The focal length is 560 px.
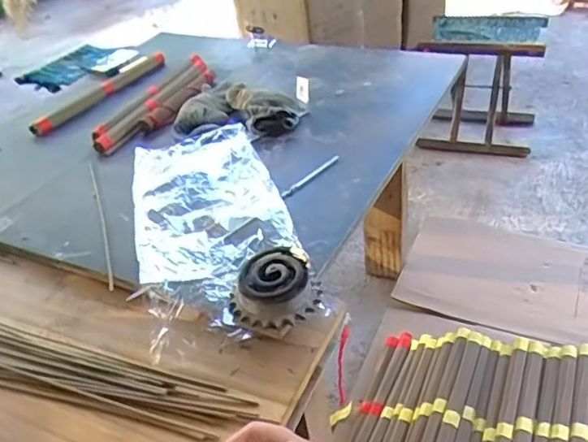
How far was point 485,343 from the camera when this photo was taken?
34.47 inches

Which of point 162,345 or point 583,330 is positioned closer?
point 162,345

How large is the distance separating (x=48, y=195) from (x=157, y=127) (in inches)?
8.01

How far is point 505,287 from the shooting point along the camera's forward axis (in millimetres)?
1127

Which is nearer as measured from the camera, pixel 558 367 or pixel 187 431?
pixel 187 431

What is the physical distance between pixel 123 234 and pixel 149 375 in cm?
20.0

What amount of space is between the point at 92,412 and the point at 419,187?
109.8cm

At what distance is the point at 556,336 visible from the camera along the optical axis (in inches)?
39.73

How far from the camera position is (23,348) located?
55.8 cm

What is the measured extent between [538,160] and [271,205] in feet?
3.559

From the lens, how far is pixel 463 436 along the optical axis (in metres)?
0.759

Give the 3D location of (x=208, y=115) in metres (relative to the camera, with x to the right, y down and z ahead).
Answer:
(-0.132, -0.162, 0.859)

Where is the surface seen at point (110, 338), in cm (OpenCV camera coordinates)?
(-18.3, 11.7, 55.8)

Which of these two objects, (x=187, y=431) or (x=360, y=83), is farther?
(x=360, y=83)

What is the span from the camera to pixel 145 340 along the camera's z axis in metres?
0.544

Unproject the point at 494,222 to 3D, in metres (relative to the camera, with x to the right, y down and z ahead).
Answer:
(0.458, 0.003, 1.275)

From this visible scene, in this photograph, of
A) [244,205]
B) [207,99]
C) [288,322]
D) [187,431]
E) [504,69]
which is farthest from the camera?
[504,69]

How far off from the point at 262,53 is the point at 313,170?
0.502 m

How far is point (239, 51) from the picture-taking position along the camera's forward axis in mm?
1179

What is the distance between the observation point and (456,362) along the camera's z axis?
35.07 inches

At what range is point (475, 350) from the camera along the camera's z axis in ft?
2.880

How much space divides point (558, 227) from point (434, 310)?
0.396m

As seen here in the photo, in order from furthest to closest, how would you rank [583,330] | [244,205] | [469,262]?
[469,262], [583,330], [244,205]
